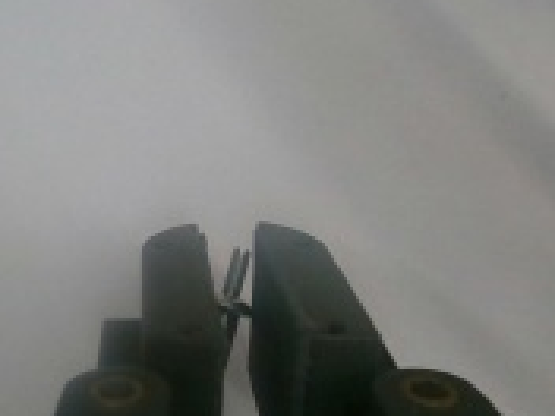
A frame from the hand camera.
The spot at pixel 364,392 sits 0.08 m from the camera.
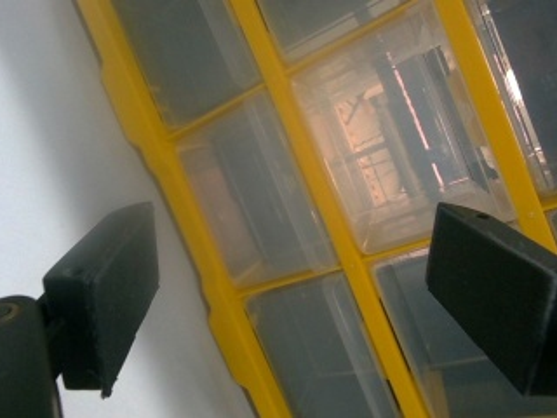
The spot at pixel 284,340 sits 0.27 m from the camera.
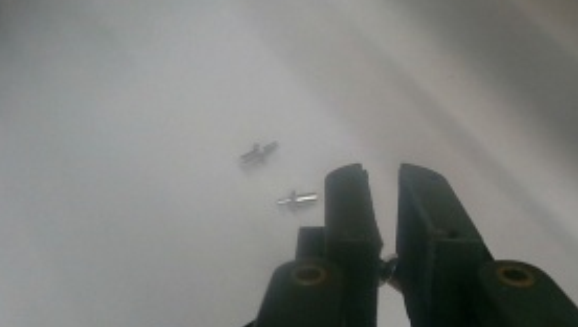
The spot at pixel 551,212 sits 0.18 m from the camera.
